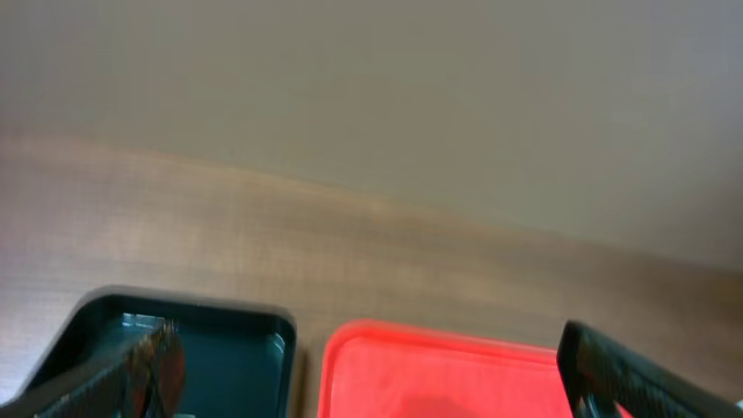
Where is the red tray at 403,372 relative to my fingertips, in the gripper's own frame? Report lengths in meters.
0.032 m right / 0.249 m down / 0.205 m forward.
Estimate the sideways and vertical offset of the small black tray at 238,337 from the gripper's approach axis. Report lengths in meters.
0.131 m left / 0.202 m down.
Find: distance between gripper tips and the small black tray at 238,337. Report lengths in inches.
12.4 in.
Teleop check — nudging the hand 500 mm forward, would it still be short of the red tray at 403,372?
No.
